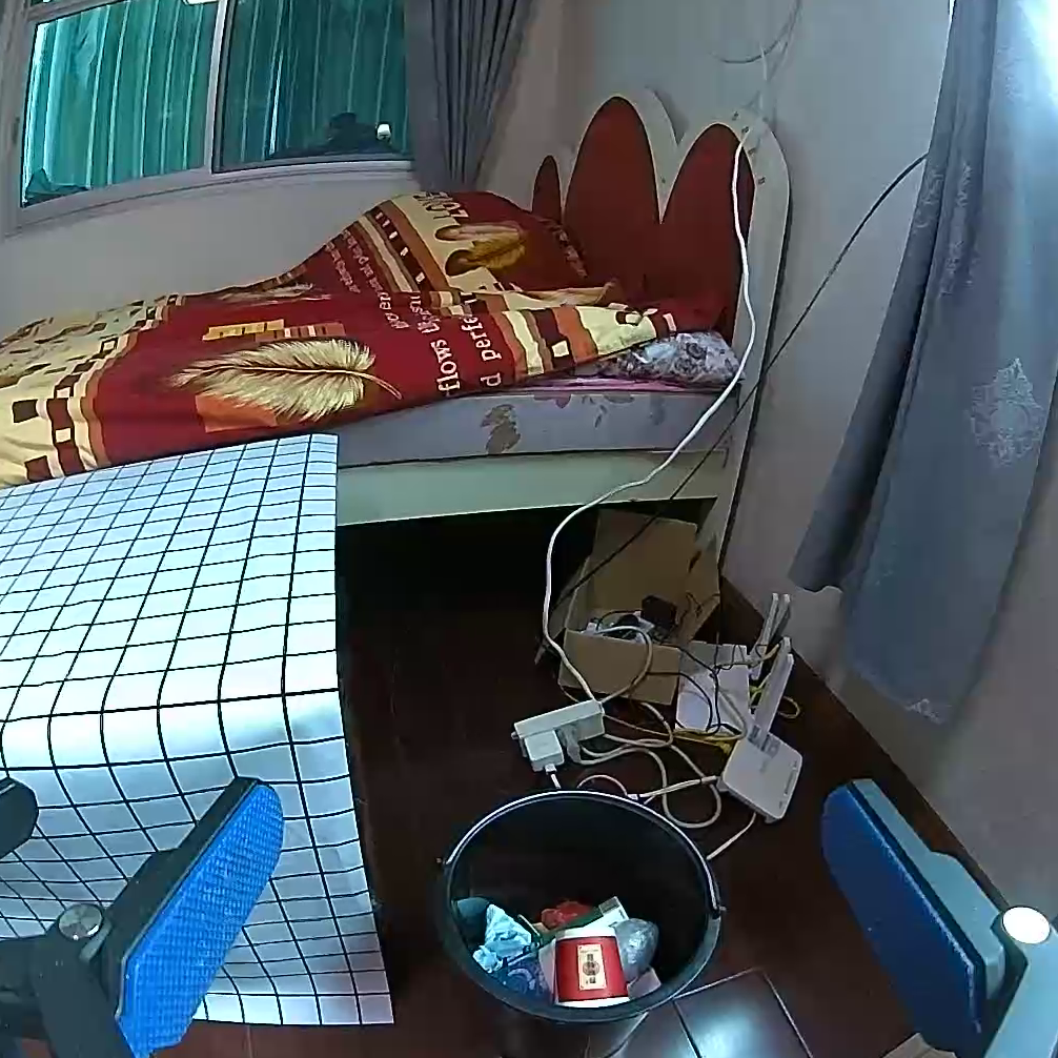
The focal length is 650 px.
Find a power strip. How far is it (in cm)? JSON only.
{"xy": [561, 730], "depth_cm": 93.8}
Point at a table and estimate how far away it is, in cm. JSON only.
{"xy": [51, 630], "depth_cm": 43.1}
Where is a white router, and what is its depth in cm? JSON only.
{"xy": [763, 767], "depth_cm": 90.6}
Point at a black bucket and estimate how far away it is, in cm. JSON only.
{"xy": [682, 882], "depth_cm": 55.7}
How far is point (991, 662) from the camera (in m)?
0.69
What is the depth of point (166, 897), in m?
0.07
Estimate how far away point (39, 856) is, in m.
0.38
